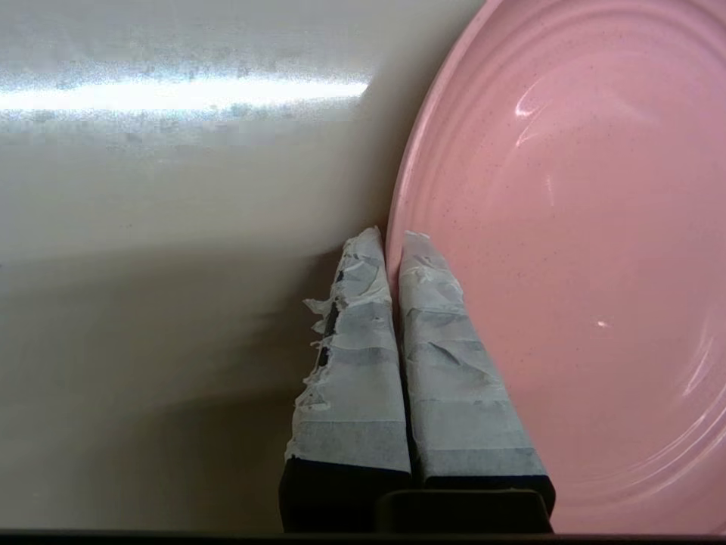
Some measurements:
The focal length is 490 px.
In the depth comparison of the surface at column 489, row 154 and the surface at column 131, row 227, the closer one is the surface at column 131, row 227.
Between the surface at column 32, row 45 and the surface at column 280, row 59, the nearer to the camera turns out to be the surface at column 32, row 45.
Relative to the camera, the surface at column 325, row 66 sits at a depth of 13.2cm.
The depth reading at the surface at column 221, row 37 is 12.2cm.
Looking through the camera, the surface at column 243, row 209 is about 12.9cm away.
